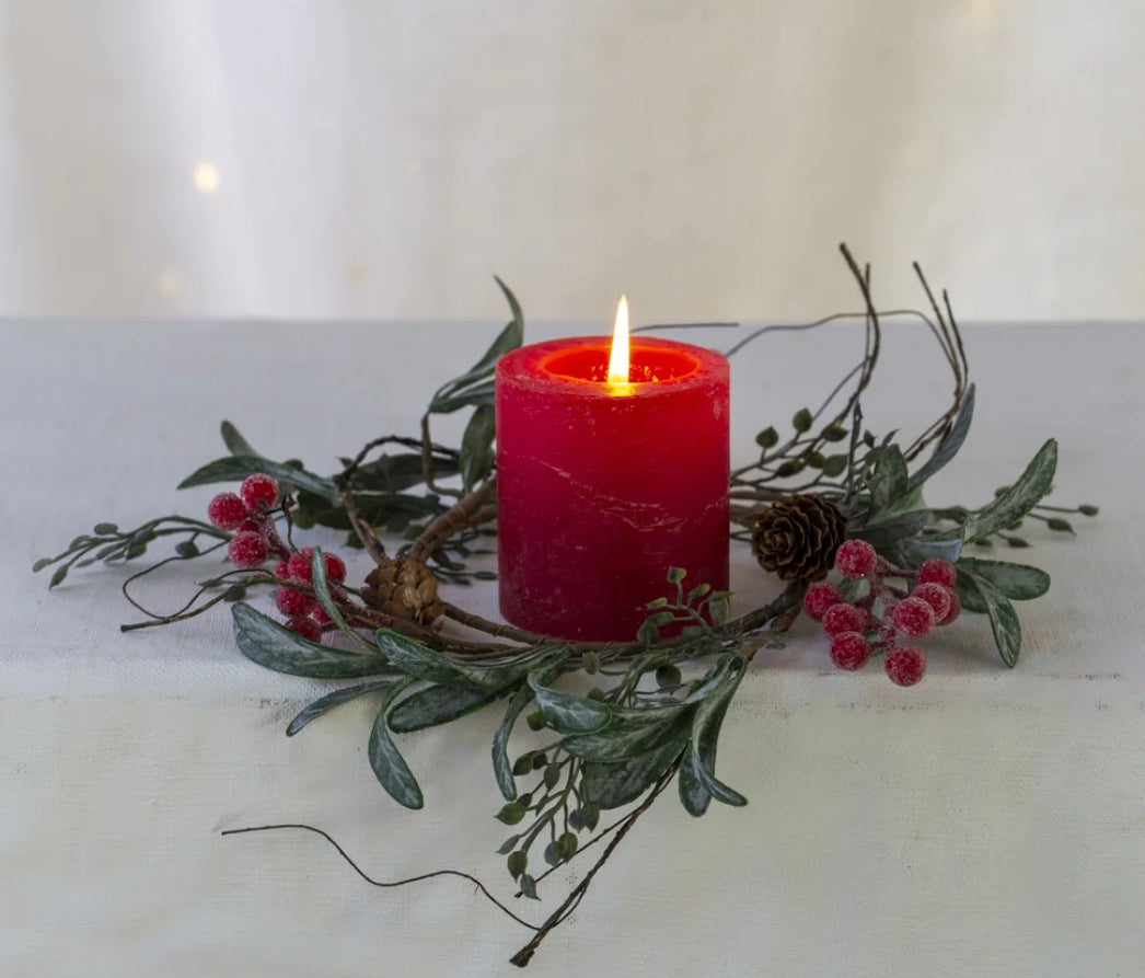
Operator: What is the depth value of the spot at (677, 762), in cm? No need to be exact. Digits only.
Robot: 64
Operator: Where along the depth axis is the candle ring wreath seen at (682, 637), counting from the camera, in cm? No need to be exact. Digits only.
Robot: 67
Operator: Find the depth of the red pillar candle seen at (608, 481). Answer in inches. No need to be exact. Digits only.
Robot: 27
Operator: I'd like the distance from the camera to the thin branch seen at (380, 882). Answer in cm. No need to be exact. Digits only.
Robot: 69
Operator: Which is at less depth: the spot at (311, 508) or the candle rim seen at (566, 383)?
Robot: candle rim seen at (566, 383)
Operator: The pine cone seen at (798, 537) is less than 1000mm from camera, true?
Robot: yes
